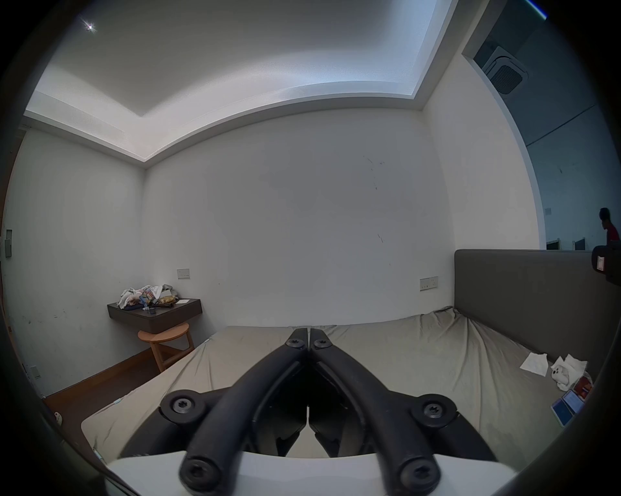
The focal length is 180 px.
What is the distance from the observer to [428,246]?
49.96 inches

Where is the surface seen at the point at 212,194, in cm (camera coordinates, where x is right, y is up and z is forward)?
(-88.4, 49.2, 146.4)

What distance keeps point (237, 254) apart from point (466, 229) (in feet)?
6.015

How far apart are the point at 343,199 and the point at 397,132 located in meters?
0.827

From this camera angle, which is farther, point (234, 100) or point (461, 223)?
point (234, 100)

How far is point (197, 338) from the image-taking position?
1.509 meters

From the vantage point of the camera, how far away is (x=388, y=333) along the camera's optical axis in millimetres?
1084

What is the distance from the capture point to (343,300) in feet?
4.411

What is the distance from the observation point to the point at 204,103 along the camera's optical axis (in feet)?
4.144

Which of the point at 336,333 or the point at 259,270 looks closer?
the point at 336,333

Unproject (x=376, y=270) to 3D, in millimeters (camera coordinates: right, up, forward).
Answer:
(490, -161, 1318)

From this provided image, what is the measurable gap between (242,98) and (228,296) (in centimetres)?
190.2

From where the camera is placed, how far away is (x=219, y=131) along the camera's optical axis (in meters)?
1.422

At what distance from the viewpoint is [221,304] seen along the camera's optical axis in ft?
4.799

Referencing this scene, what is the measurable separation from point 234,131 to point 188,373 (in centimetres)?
197.0

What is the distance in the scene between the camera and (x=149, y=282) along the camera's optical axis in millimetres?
1576

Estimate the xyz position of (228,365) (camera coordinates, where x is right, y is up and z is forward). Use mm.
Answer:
(-466, -662, 844)

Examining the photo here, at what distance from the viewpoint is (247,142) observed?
142.9 centimetres

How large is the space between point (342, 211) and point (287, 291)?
740mm

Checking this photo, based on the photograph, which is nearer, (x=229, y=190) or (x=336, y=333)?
(x=336, y=333)

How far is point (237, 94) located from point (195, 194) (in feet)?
3.515
